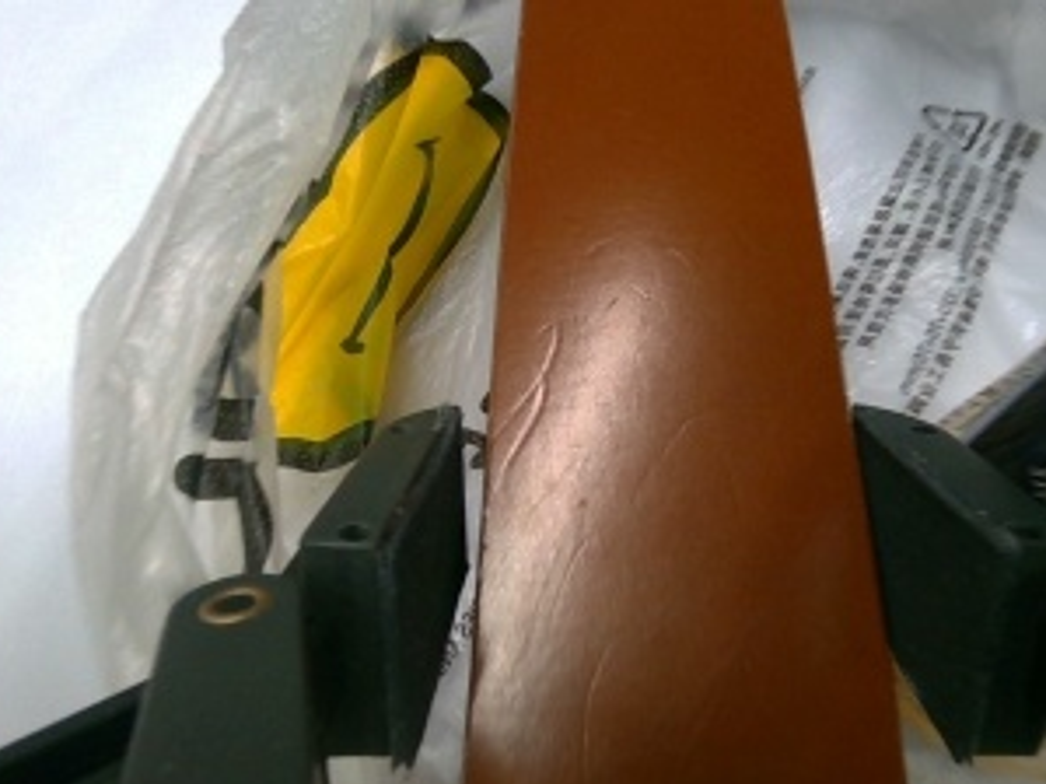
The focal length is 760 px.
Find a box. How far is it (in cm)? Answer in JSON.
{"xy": [676, 351], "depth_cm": 9.0}
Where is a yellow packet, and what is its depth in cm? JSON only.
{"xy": [369, 264], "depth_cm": 15.5}
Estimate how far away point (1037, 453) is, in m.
0.071
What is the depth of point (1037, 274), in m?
0.166
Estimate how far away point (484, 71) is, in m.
0.182
